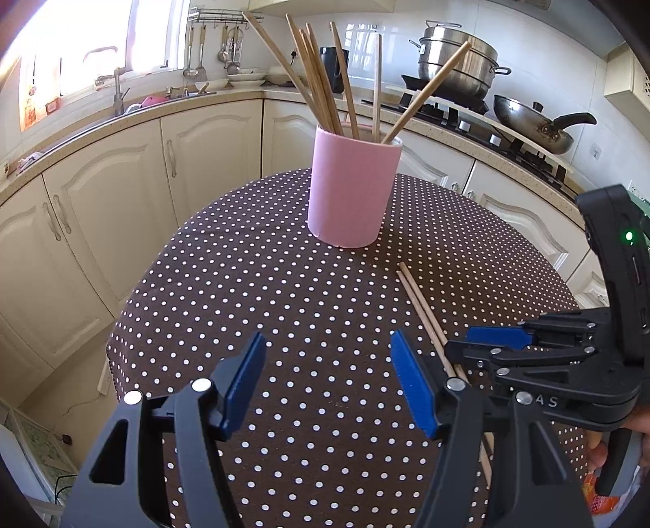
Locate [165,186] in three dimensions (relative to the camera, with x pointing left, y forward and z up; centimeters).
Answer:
(55.8, 70.1, 29.5)

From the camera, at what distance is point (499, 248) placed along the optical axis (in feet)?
1.001

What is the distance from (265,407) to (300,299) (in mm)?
91

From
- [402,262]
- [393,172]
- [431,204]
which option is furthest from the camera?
[431,204]

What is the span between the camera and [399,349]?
104mm

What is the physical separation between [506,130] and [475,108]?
0.160m

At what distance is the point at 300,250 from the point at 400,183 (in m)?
0.254

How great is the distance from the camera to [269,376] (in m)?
0.150

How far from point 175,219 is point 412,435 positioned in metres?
0.971

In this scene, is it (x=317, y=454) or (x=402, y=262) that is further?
(x=402, y=262)

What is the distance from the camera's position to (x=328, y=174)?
0.207 m

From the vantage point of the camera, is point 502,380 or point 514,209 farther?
point 514,209

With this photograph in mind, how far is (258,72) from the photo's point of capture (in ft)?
3.346

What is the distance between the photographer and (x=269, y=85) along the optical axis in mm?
1117

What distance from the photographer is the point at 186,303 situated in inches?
7.08

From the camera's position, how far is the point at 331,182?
21.0 centimetres

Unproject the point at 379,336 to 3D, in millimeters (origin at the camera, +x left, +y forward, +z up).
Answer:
(-40, 183, -49)
